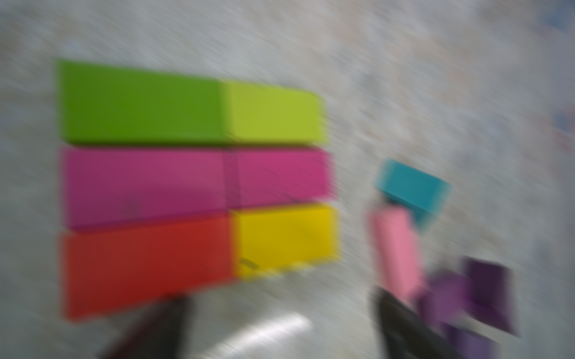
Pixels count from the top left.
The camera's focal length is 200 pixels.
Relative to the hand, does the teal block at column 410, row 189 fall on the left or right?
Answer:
Right.
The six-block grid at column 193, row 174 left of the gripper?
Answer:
Yes.
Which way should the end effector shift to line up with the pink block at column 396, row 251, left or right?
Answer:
Right.
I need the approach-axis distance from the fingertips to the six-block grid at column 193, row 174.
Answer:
Approximately 2.0 cm.
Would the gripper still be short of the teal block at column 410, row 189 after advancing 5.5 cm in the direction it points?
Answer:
Yes.
